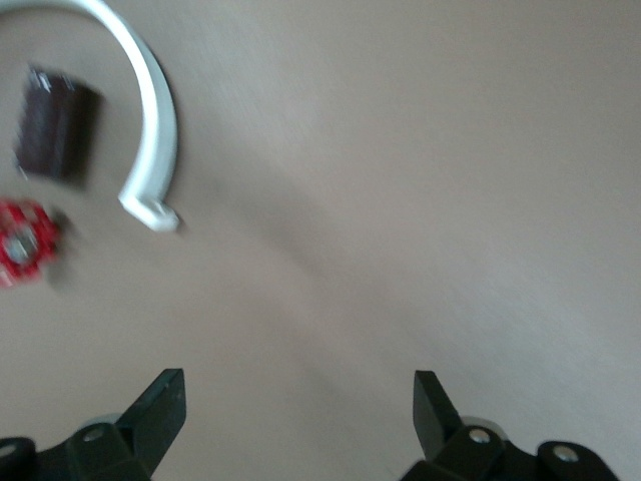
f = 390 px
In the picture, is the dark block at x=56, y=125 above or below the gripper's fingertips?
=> The dark block at x=56, y=125 appears above the gripper's fingertips in the picture.
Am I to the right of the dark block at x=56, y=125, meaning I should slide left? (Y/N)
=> Y
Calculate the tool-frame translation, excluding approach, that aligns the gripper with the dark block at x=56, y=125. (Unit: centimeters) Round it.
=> You'd move 15 centimeters left and 13 centimeters up.
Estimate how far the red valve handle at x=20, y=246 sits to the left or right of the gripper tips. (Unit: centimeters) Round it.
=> About 17 centimeters left, I think.
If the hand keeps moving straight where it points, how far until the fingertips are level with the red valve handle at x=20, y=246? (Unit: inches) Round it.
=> Around 3 inches forward.
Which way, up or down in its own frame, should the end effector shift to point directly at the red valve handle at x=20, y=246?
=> It's up in the gripper's frame.
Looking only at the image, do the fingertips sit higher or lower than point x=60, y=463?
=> The fingertips are higher in the image.
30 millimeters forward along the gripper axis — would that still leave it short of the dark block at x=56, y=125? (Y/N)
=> Y
